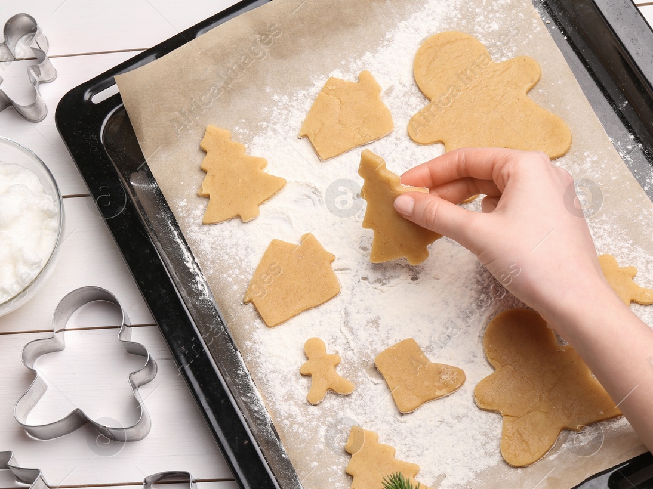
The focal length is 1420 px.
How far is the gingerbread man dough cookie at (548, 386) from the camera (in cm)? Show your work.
Opposite edges: (507, 309), (573, 430)
Real size across the line of sight ≈ 8.9 cm
Size in the image = √((573 − 507)² + (430 − 309)²) = 138 px
Depth = focal length × real size ÷ size in the image = 1420 × 8.9 ÷ 138 = 91.6 cm
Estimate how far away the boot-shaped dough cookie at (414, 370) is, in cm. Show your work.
Opposite edges: (396, 404), (462, 369)
Real size across the line of sight ≈ 4.9 cm
Size in the image = √((462 − 396)² + (404 − 369)²) = 75 px
Depth = focal length × real size ÷ size in the image = 1420 × 4.9 ÷ 75 = 92.8 cm
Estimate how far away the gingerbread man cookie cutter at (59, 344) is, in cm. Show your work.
Opposite edges: (98, 287), (99, 431)
Real size across the line of sight ≈ 9.8 cm
Size in the image = √((99 − 98)² + (431 − 287)²) = 144 px
Depth = focal length × real size ÷ size in the image = 1420 × 9.8 ÷ 144 = 96.6 cm
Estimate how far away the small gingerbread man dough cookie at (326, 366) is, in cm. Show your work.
Opposite edges: (317, 337), (335, 392)
Real size across the line of sight ≈ 3.8 cm
Size in the image = √((335 − 317)² + (392 − 337)²) = 58 px
Depth = focal length × real size ÷ size in the image = 1420 × 3.8 ÷ 58 = 93.0 cm
